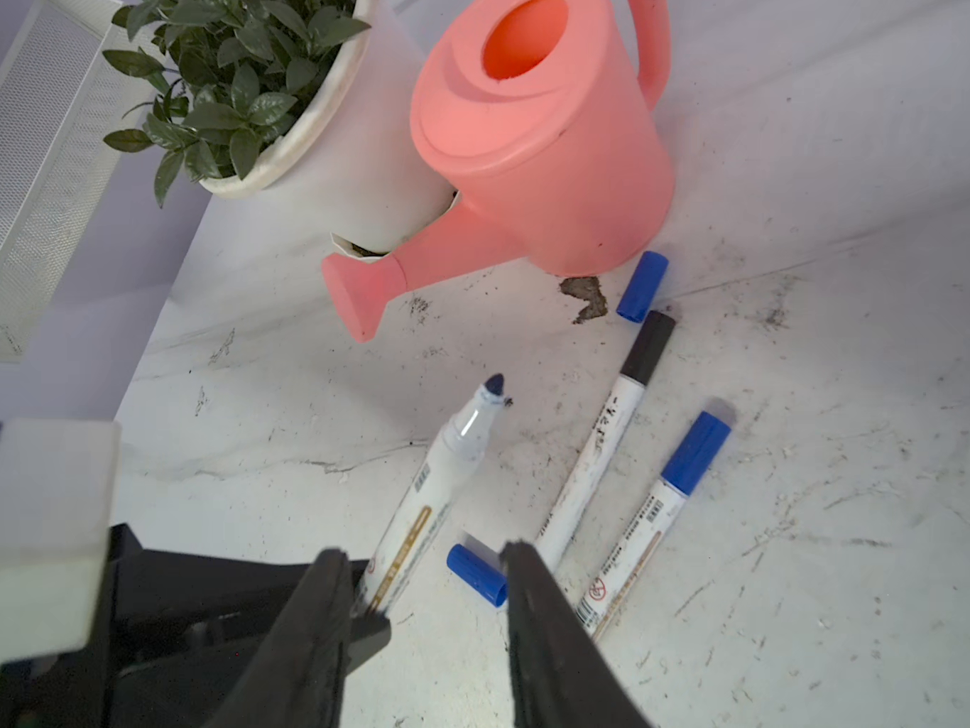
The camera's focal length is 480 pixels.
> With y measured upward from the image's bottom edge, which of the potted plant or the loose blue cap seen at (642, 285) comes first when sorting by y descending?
The potted plant
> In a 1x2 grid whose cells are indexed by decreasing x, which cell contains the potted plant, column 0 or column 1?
Column 1
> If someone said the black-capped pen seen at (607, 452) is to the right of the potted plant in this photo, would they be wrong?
No
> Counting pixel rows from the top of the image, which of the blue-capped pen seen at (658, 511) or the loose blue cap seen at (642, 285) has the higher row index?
The blue-capped pen
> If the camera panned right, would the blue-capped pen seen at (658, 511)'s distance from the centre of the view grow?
No
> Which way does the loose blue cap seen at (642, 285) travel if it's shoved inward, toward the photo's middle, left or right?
Left
